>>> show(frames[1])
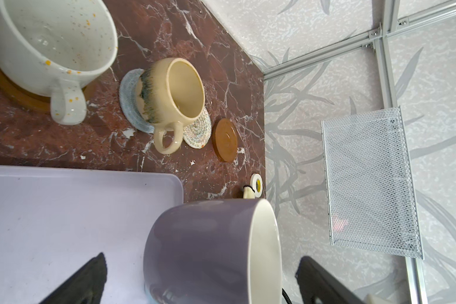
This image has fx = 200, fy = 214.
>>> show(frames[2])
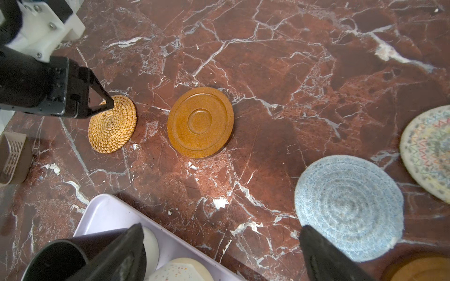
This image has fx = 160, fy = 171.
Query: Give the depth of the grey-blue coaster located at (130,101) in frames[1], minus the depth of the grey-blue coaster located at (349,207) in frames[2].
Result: 14.4cm.
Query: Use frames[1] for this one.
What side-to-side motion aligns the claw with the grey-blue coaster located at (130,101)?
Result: Left by 11.1cm.
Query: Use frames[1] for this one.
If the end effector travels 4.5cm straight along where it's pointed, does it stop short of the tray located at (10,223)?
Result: Yes.
